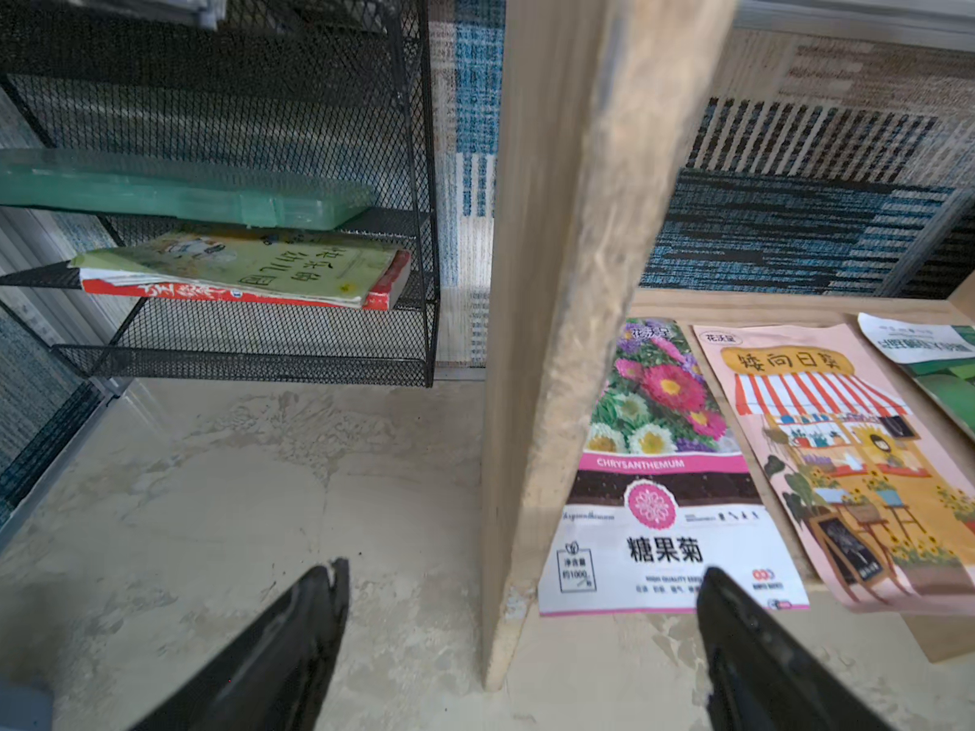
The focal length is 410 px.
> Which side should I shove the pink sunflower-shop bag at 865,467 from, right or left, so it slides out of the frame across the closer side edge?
left
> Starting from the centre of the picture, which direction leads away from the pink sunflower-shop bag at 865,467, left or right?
left
